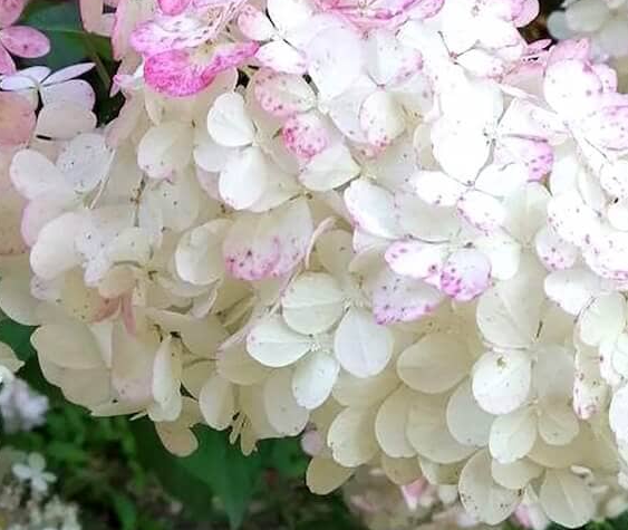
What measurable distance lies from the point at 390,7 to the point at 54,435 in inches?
71.3

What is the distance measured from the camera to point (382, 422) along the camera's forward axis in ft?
1.38

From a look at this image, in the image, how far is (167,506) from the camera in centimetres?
216

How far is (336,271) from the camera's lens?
415mm

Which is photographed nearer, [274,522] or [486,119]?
[486,119]

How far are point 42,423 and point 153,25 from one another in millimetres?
1722

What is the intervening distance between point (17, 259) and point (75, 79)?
0.27 ft

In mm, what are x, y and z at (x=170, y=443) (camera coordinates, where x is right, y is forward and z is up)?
(-61, 499, -75)

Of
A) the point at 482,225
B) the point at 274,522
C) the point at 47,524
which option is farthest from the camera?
the point at 274,522

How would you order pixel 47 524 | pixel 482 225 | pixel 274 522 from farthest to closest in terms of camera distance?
1. pixel 274 522
2. pixel 47 524
3. pixel 482 225

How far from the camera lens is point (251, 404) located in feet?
1.49

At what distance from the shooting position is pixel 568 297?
15.1 inches

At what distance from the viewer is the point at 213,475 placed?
0.88m

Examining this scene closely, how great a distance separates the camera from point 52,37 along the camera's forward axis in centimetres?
68

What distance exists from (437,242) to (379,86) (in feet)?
0.20

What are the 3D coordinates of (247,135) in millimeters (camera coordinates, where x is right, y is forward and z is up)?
(-23, 405, 45)

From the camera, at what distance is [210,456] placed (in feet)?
2.90

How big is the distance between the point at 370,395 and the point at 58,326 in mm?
132

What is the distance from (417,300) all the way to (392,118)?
6 cm

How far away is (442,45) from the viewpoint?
16.7 inches

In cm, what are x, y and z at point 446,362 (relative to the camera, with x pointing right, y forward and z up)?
(5, 41, -3)

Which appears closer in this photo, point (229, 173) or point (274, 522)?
point (229, 173)

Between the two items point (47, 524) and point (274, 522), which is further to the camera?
point (274, 522)
